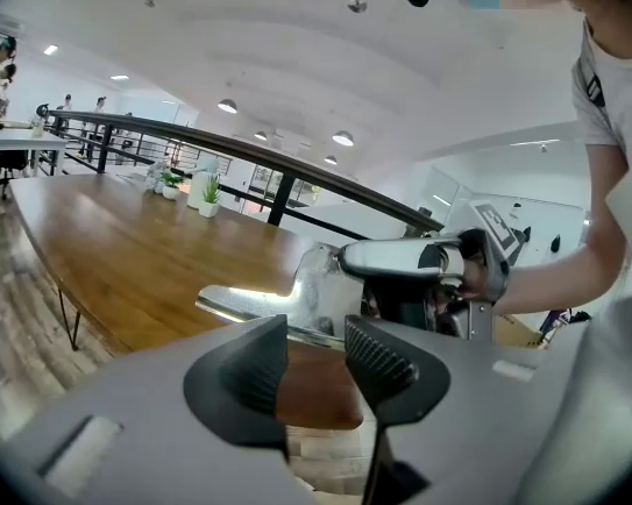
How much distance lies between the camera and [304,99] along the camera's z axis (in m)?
3.398

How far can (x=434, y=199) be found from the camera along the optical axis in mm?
3261

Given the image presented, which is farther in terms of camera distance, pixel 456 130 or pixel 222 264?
pixel 456 130

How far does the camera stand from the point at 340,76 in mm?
2481

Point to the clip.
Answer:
[272, 304]

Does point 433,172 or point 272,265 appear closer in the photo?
point 272,265

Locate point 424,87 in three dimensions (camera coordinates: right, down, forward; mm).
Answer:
(1975, -2898, 2043)

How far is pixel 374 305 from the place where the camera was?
0.507 ft

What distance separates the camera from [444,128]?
6.140ft

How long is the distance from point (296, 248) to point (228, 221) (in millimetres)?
235

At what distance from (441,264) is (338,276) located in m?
0.087

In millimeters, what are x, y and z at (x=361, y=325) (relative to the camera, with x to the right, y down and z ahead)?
(23, 38, 87)

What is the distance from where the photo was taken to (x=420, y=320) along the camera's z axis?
0.146m

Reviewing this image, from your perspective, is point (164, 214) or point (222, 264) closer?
point (222, 264)

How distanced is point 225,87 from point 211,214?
545.2cm

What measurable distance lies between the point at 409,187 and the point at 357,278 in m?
3.584

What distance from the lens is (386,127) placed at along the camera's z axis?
352.4 cm

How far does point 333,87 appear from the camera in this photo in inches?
112.24
